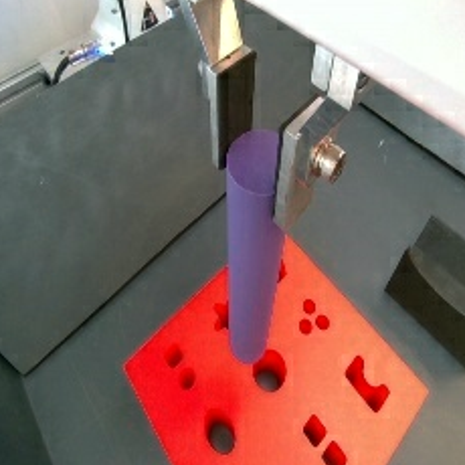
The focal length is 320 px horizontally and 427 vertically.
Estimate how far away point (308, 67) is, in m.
0.561
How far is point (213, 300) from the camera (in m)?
0.375
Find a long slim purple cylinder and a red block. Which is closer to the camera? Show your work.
Long slim purple cylinder: at (251, 255), depth ≈ 17.1 cm
Red block: at (322, 397), depth ≈ 32.3 cm
Depths: 17.1 < 32.3
Closer: long slim purple cylinder
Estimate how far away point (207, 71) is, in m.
0.139
